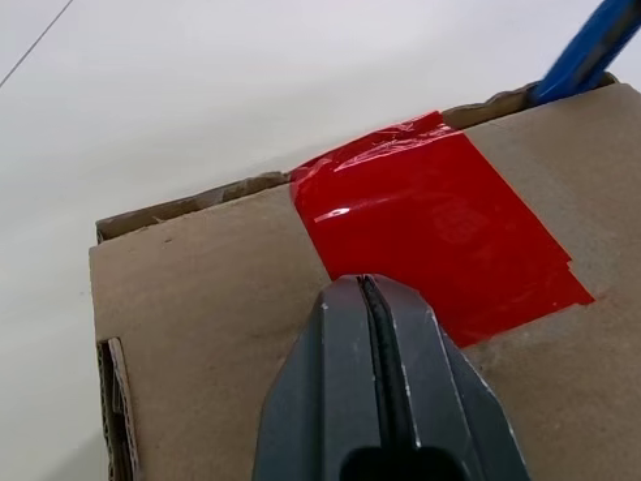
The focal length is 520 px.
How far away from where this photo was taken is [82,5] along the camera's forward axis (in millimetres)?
362

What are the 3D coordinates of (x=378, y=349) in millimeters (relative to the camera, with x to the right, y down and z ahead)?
(8, 15, 68)

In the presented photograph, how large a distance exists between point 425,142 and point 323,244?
4.2 cm

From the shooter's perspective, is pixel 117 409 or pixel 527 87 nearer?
pixel 117 409

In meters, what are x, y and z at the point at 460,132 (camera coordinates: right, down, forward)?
(0.037, -0.029, 0.136)

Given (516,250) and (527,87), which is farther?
(527,87)

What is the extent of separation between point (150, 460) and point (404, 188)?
7.9 cm

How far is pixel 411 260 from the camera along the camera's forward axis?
109 millimetres

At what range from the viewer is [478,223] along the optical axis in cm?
11.4

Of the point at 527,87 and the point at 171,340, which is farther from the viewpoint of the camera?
the point at 527,87

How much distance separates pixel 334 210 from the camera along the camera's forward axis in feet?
0.397

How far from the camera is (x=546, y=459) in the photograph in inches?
3.22

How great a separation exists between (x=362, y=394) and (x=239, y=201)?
78 millimetres

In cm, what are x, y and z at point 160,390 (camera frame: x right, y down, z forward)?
(-3.0, 2.9, 9.7)

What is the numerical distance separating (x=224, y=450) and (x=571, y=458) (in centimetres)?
5.8

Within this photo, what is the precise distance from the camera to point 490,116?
0.486 feet

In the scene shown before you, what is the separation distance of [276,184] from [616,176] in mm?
84

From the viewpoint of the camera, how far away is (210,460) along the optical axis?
8.6 centimetres

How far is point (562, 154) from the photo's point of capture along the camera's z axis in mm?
128

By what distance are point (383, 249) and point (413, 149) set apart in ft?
0.113

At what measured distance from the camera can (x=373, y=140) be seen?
0.450ft
